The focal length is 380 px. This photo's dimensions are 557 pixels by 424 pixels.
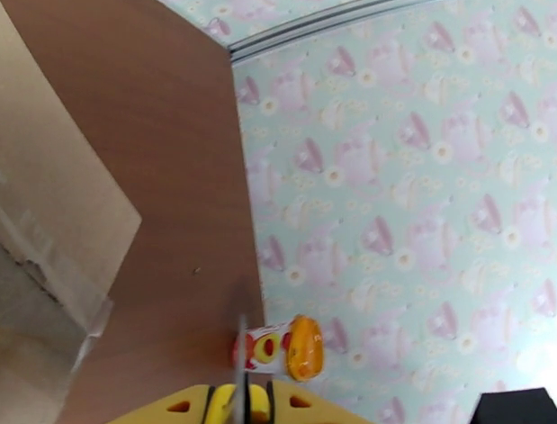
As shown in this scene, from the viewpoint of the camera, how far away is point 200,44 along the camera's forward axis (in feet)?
1.91

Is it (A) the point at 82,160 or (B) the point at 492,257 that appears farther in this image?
(B) the point at 492,257

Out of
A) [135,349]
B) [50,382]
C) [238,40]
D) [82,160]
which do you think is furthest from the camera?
[238,40]

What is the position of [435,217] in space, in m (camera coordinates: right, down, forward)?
(0.265, 0.010, 0.600)

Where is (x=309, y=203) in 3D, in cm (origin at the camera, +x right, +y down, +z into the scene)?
(5.6, -1.4, 68.5)

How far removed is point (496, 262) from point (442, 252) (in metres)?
0.10

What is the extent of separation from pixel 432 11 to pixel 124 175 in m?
0.62

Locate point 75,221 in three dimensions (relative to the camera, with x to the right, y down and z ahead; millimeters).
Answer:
(-78, 4, 132)

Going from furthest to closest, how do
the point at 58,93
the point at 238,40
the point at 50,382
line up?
the point at 238,40, the point at 58,93, the point at 50,382

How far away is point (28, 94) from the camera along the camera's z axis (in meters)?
0.12

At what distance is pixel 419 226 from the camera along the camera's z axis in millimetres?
610

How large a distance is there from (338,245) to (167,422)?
1.990 feet

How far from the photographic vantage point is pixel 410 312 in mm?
602

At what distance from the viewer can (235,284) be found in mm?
556

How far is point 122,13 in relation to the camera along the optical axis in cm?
40.7

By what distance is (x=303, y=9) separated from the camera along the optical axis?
0.65 m

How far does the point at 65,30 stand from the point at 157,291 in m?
0.30

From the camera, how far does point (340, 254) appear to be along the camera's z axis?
2.159 feet

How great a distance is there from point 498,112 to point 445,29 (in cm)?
18.4

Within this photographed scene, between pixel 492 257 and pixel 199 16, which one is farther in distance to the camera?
pixel 199 16

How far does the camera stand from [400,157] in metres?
0.63

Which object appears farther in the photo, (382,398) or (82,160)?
(382,398)

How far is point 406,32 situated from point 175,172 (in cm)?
49.4
